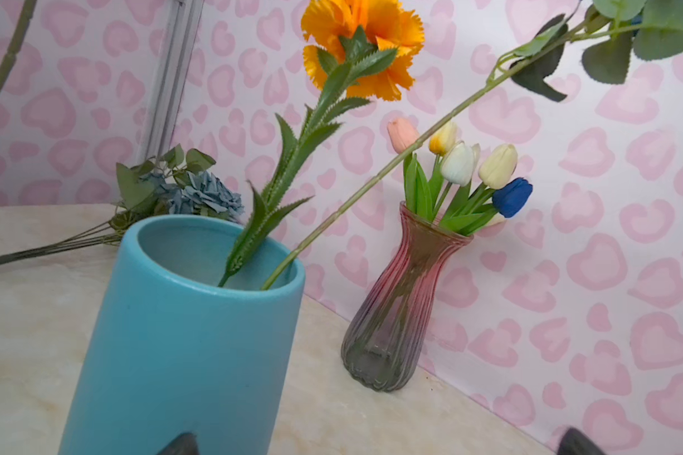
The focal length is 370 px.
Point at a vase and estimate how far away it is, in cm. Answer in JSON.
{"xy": [184, 366], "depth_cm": 13.2}
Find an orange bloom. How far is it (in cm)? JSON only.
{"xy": [355, 4], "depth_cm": 22.6}
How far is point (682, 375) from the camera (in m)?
0.483
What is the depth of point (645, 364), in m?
0.498
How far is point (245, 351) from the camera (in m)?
0.141
